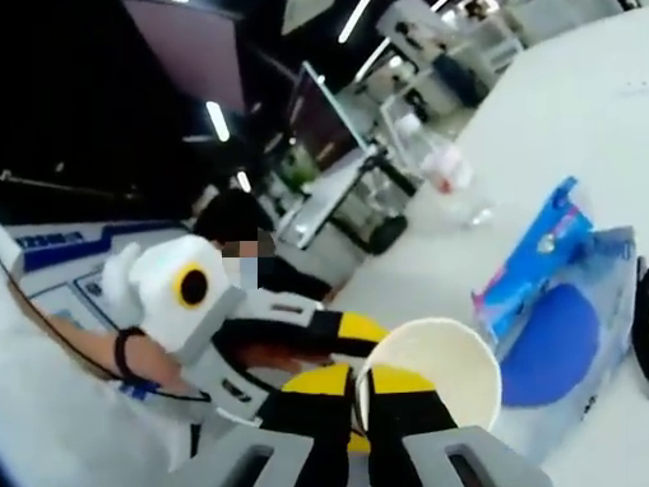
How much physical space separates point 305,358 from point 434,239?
29.7 centimetres

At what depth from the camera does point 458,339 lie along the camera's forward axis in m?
0.109

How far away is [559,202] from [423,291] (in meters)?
0.222

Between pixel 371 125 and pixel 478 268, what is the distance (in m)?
4.570

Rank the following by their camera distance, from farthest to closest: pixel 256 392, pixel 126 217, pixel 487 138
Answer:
pixel 126 217
pixel 487 138
pixel 256 392

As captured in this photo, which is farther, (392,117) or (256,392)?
(392,117)

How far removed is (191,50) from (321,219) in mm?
546

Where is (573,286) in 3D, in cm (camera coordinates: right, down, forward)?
(19.7, 3.5, 14.6)

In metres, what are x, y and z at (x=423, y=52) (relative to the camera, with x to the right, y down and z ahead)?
(1.218, -2.482, 2.685)

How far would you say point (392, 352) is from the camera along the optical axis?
4.27 inches

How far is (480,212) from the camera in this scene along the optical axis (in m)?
0.318

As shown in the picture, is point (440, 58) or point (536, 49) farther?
point (440, 58)

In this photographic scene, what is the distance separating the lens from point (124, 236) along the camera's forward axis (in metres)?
2.901

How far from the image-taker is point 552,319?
148 millimetres

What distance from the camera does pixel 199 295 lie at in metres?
0.149

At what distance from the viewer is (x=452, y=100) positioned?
3199mm

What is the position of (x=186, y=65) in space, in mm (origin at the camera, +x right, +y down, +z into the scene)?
(-411, -505, 580)

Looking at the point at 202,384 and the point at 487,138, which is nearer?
the point at 202,384

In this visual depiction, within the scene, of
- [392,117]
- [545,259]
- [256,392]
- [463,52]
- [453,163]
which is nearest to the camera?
[256,392]

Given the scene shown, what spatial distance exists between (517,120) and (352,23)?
4243mm

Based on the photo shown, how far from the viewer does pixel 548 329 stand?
0.479 feet

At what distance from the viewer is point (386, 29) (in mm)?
3092

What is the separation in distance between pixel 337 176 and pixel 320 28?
12.726ft
